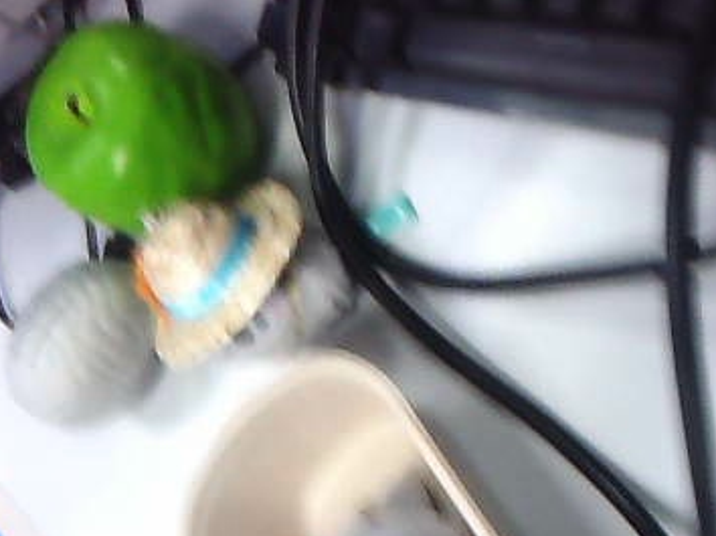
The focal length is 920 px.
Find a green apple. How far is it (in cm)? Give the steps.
Position in the image: (140, 124)
Edges: (32, 166), (232, 77)
Span in the image = √((232 − 32)² + (166 − 77)²) = 219 px
Physical span ≈ 8.1 cm
Depth = focal length × physical span / span in the image = 920 × 8.1 / 219 = 34.0 cm
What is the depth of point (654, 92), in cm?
25.9
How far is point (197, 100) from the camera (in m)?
0.33
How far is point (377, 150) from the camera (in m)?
0.35
